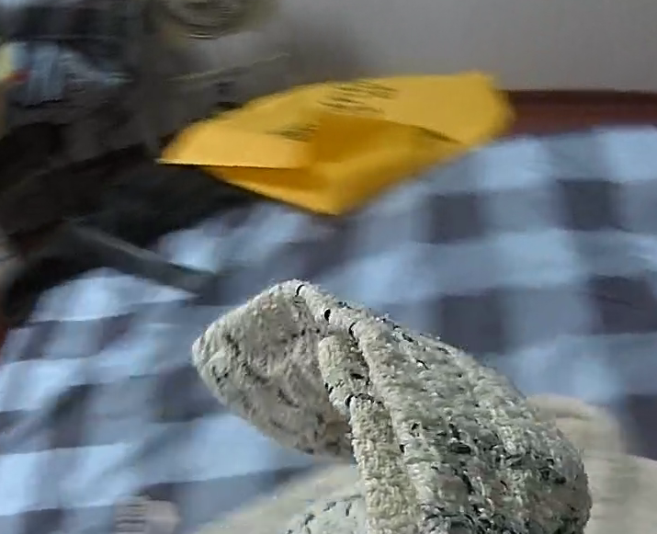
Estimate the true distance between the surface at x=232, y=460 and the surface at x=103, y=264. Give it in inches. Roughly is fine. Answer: Approximately 14 inches.
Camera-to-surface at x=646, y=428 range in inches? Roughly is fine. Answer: Approximately 14 inches.
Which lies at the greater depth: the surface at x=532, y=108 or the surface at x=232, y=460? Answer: The surface at x=532, y=108.
